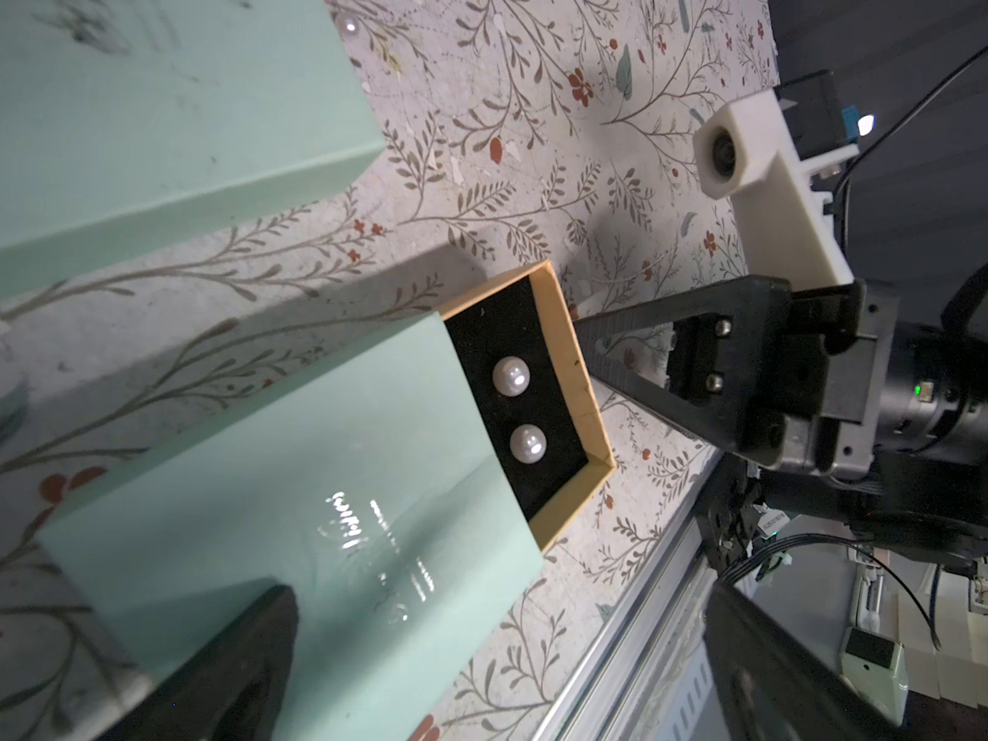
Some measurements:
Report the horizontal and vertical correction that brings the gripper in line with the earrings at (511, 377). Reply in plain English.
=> Just 6 mm right and 12 mm up.
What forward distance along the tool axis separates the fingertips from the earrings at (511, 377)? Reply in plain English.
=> About 82 mm, forward only.
